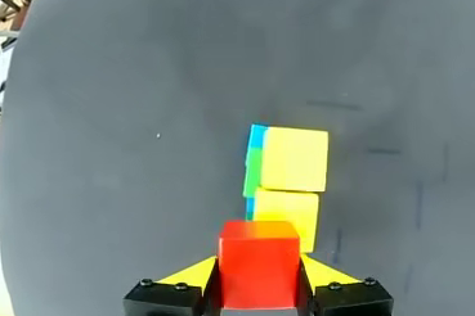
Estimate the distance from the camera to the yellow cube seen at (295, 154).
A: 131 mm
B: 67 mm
A
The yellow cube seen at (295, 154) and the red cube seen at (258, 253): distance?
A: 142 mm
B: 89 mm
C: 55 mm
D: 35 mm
C
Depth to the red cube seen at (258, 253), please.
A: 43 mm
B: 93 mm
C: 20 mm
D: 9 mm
B
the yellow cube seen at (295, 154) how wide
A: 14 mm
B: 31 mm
B
